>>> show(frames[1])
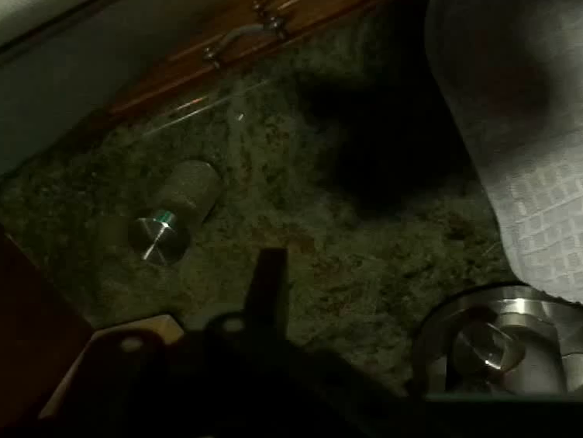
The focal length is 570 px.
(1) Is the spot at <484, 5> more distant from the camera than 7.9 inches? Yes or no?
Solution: yes
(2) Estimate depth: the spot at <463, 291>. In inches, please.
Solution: about 19.5 inches
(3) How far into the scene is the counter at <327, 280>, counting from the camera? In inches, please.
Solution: about 20.8 inches
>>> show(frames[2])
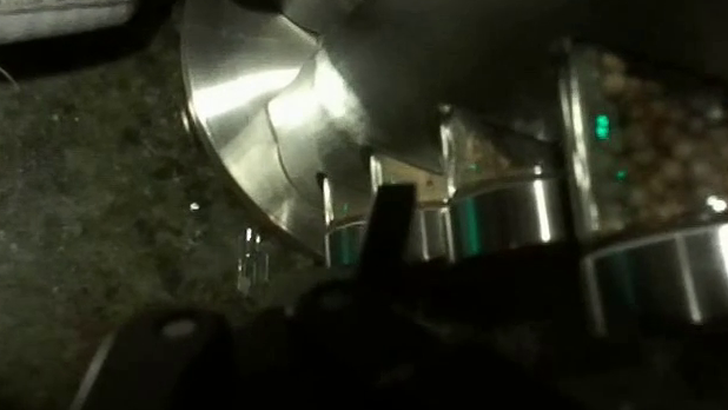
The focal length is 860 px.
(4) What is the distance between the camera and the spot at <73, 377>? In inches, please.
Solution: about 13.3 inches
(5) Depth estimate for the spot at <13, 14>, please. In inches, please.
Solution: about 12.0 inches
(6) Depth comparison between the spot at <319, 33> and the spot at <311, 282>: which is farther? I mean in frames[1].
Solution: the spot at <311, 282>
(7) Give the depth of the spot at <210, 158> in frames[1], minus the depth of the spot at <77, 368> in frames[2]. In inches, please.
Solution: 5.6 inches
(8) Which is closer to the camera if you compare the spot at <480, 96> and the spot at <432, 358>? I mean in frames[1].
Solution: the spot at <480, 96>
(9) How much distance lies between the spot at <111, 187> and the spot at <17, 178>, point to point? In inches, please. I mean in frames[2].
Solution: about 1.3 inches
